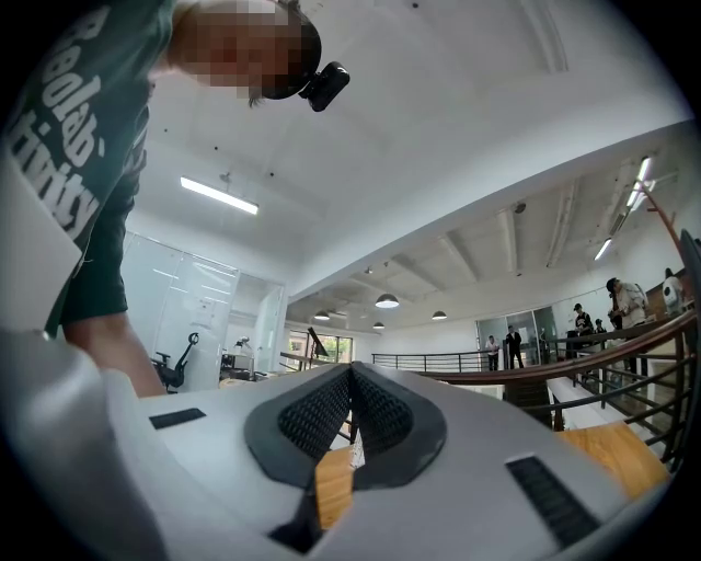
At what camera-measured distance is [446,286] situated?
4.852m

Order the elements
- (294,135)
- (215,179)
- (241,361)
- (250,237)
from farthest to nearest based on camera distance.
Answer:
1. (250,237)
2. (241,361)
3. (215,179)
4. (294,135)

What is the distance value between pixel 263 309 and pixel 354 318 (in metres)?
3.010

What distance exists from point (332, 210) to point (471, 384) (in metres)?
3.090

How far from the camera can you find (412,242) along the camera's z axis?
1.515 meters

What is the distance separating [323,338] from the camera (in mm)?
4832

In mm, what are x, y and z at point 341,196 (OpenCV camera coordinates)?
(-191, -1462, 2767)

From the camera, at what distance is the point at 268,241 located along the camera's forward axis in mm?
3401

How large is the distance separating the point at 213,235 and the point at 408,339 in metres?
6.033

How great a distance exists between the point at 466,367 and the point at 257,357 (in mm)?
5347

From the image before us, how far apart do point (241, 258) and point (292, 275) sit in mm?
1138

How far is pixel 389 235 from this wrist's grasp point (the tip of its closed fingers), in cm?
162.8

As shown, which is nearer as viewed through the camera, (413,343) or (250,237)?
(250,237)

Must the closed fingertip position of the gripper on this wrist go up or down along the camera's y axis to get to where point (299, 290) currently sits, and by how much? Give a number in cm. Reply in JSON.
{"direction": "down", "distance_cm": 18.4}

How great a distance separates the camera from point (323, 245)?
2.817m

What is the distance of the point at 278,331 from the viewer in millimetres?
3122

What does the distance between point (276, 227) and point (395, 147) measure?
2834 mm

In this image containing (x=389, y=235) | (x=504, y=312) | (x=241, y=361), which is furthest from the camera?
(x=504, y=312)

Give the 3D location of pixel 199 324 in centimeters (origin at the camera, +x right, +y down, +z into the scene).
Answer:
(-260.4, 79.4, 218.9)

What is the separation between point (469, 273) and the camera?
3.994 metres

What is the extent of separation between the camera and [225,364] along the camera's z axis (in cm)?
253.9

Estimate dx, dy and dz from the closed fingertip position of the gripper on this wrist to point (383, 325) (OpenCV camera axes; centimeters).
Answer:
(104.9, 149.1, 511.0)

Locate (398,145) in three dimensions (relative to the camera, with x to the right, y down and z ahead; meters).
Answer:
(0.652, -1.884, 1.918)

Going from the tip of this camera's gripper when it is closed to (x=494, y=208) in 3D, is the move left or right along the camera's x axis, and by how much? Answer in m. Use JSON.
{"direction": "right", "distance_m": 1.120}

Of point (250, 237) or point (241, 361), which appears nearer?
point (241, 361)

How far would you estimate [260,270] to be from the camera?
3148mm

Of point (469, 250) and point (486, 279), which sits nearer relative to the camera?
point (469, 250)
